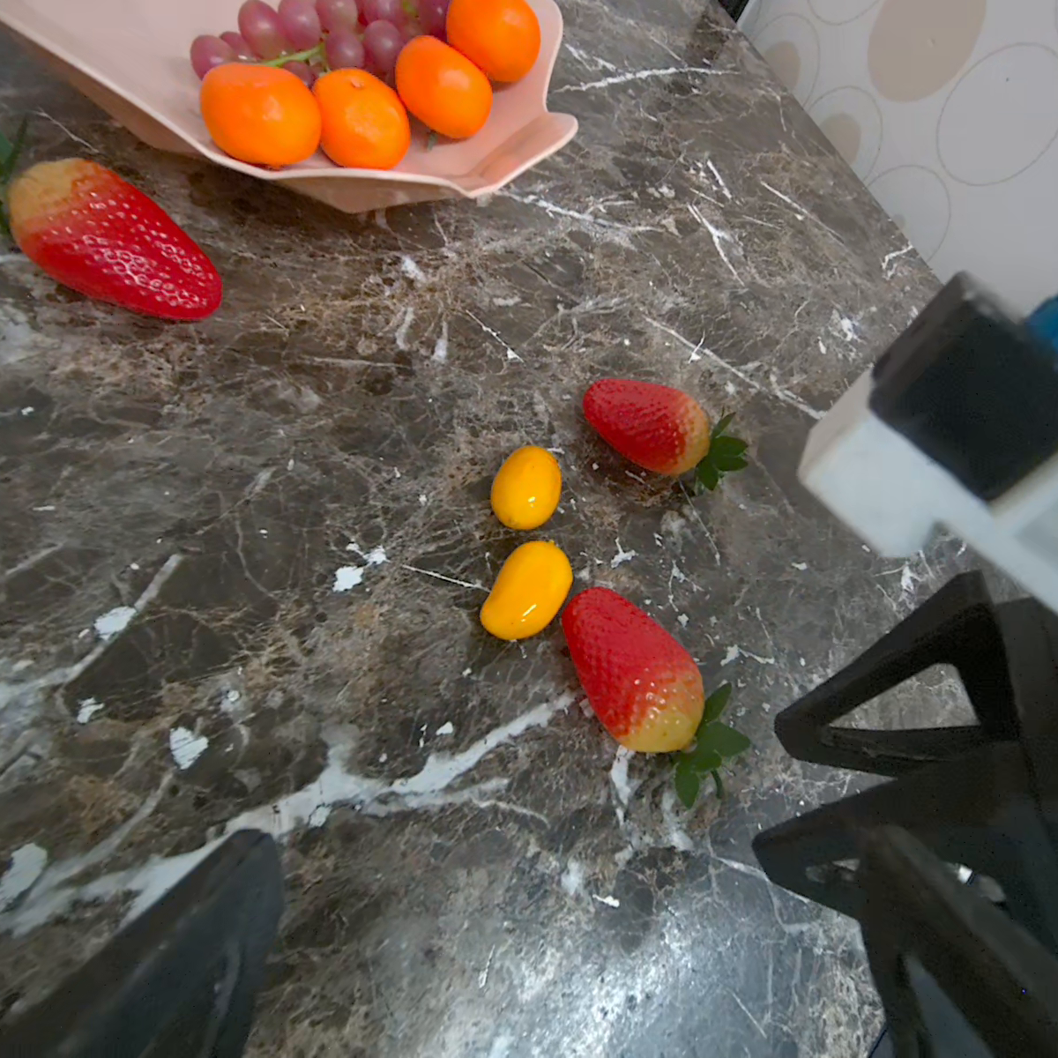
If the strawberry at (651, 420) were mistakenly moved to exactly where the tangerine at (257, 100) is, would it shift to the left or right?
left

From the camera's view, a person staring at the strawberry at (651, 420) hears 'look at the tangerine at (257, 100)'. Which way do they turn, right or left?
left

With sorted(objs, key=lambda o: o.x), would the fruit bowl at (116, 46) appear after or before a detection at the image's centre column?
before

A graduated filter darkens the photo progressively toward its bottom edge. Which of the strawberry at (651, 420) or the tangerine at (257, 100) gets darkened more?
the strawberry

